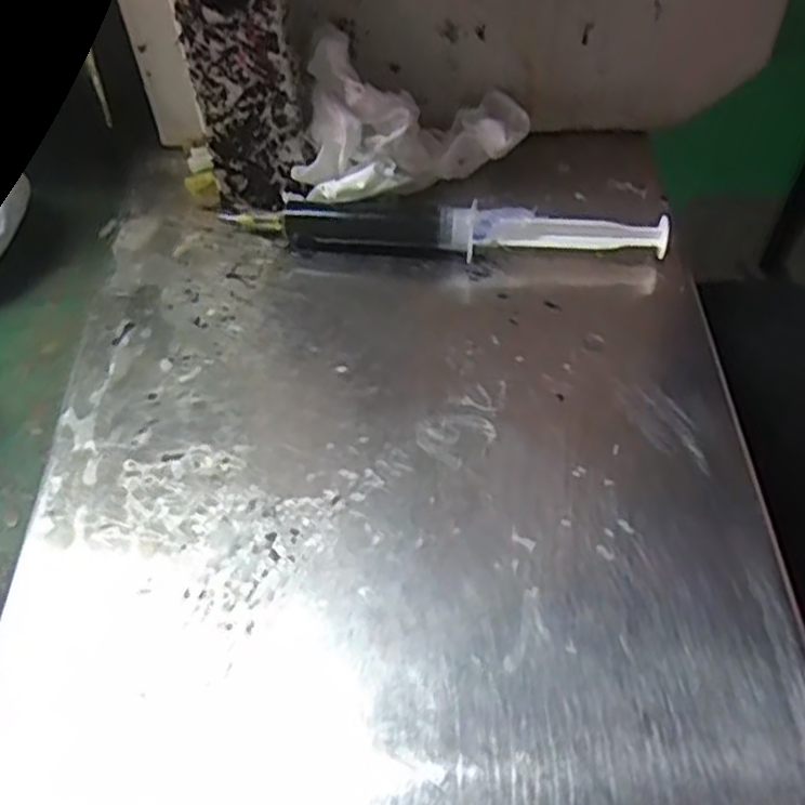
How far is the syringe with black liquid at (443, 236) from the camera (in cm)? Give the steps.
Edge pixels: (220, 218), (669, 218)
Real size ≈ 18.0 cm
Size in pixels = 669 - 220 = 449 px
Focal length ≈ 810 px
Depth = focal length × real size / size in pixels = 810 × 18.0 / 449 = 32.5 cm
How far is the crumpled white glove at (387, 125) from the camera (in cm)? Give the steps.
Edge pixels: (311, 119), (530, 119)
Real size ≈ 8.9 cm
Size in pixels = 530 - 311 = 219 px
Depth = focal length × real size / size in pixels = 810 × 8.9 / 219 = 32.9 cm
